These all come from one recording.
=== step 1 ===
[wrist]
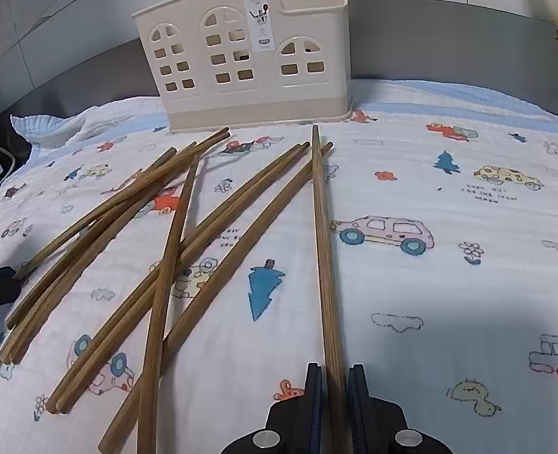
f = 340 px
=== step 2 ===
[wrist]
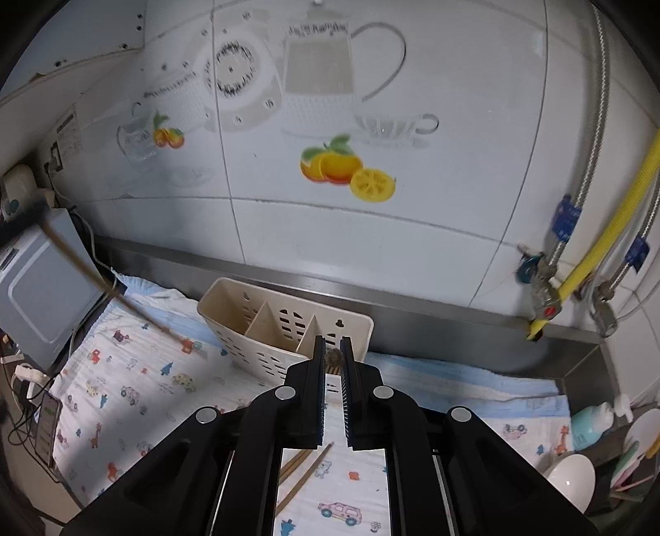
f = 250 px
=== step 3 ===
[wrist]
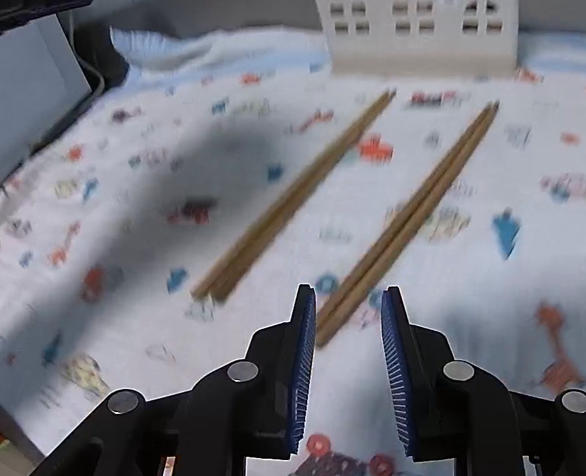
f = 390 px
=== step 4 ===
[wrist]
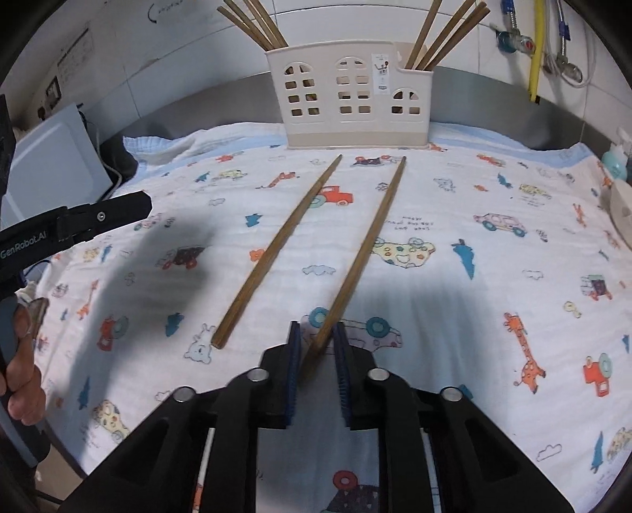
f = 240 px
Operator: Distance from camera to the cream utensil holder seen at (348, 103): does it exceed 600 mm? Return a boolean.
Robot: False
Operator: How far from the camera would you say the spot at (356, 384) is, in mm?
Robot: Around 75 mm
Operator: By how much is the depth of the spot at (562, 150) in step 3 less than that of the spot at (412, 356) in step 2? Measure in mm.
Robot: 142 mm
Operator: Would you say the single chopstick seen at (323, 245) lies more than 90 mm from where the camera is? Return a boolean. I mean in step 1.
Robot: True
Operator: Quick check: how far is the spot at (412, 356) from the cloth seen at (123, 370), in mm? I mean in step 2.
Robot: Around 512 mm
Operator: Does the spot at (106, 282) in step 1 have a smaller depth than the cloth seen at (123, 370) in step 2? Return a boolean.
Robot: True
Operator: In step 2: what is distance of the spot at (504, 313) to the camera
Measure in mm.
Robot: Around 299 mm
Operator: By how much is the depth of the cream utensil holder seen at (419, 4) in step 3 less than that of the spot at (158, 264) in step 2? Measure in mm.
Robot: 124 mm
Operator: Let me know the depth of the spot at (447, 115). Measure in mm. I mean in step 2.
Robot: Around 172 mm
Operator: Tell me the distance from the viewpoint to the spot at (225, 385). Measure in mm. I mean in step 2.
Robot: Around 339 mm
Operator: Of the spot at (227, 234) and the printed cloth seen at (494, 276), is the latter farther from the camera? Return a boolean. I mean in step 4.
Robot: False
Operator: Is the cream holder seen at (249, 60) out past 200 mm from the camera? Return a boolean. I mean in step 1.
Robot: True
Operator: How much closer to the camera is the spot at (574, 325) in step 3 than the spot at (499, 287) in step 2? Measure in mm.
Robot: 119 mm
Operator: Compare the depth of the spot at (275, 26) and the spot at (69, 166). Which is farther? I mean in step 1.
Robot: The spot at (69, 166)
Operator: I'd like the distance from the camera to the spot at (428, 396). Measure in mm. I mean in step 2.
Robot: Around 330 mm
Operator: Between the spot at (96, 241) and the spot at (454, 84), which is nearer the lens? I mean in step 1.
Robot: The spot at (96, 241)
